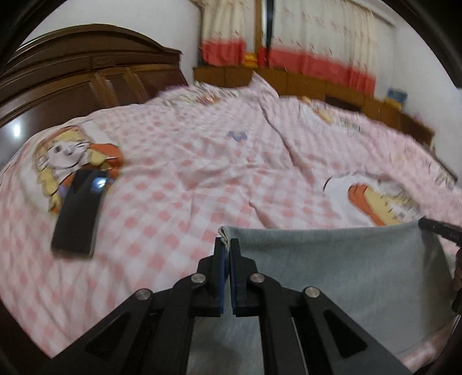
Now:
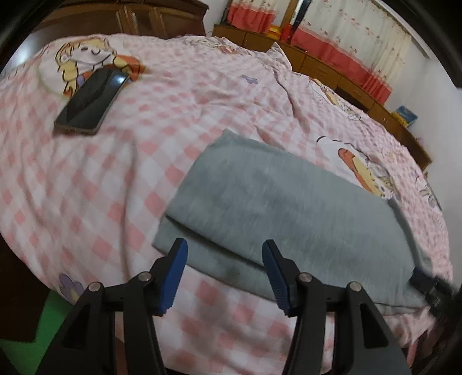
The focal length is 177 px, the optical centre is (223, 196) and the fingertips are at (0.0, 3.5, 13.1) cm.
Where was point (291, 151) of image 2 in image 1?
[296, 227]
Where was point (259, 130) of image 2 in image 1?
[258, 211]
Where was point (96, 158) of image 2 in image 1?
[99, 294]
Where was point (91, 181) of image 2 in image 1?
[102, 316]
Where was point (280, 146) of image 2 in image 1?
[283, 225]
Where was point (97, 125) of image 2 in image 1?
[91, 248]
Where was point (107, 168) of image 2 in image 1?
[111, 305]
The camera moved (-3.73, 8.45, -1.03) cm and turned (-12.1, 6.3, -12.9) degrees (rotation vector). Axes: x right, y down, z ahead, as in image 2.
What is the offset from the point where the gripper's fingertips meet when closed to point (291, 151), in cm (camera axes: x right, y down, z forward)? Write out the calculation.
Match in image 1: (296, 227)
Lens distortion: too large to triangulate
Depth ≈ 25.2 cm
Right of the camera ≈ 10.4 cm
Down from the camera ≈ -7.1 cm
From the fingertips = (right, down, depth) - fingertips = (10.4, -7.1, 25.2) - (0.0, 3.5, 13.1) = (10.4, -10.6, 12.1) cm
Between the fingers? no
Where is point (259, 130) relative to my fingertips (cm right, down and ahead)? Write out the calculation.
Match in image 1: (258, 211)
Lens distortion: too large to triangulate
Depth ≈ 27.1 cm
Right of the camera ≈ 5.9 cm
Down from the camera ≈ -10.8 cm
From the fingertips = (right, down, depth) - fingertips = (5.9, -10.8, 27.1) - (0.0, 3.5, 13.1) = (5.9, -14.3, 14.0) cm
Between the fingers? no
